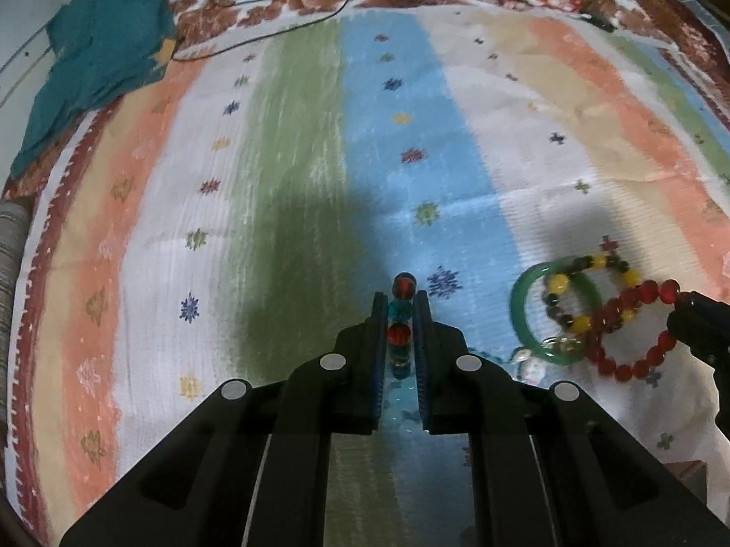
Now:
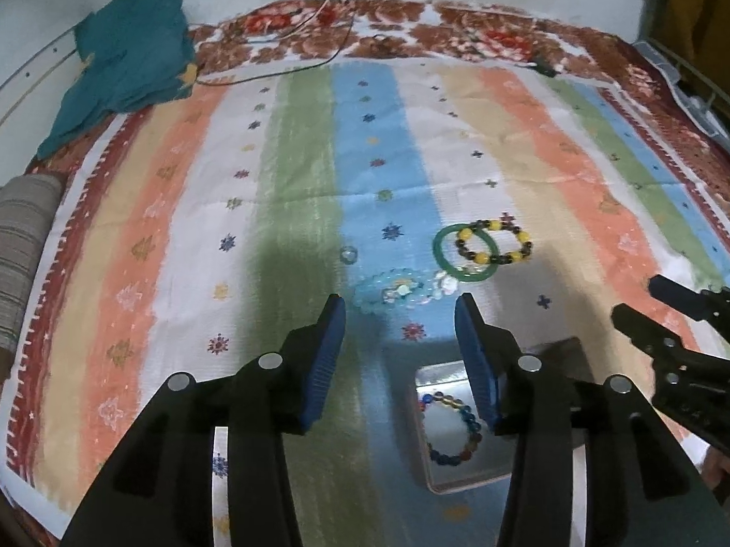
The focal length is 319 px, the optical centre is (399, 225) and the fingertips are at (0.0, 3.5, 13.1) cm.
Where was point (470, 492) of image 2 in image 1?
out of view
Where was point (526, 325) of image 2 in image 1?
[631, 412]
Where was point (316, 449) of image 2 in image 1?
out of view
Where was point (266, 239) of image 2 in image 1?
[243, 301]
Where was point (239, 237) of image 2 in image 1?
[204, 298]
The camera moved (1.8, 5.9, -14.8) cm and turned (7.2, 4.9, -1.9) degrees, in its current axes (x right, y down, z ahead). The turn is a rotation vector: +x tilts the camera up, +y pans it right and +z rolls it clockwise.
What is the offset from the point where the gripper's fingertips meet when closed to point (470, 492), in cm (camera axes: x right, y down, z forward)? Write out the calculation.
Same point in image 1: out of view, so can't triangulate
Depth: about 18.3 cm
Right of the camera: about 5.7 cm
Down from the camera: about 21.4 cm
Offset = (right, down, depth) - fingertips = (5.7, 21.4, 18.3) - (0.0, 3.5, 13.1) = (5.7, 17.9, 5.2) cm
Between the fingers? no
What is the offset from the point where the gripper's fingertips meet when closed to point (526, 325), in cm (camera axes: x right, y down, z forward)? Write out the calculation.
Same point in image 1: (631, 412)
Lens distortion: too large to triangulate
Depth: about 29.2 cm
Right of the camera: about 12.9 cm
Down from the camera: about 10.1 cm
Offset = (right, down, depth) - fingertips = (12.9, 10.1, 29.2) - (0.0, 3.5, 13.1) = (12.9, 6.6, 16.1) cm
Between the fingers? no
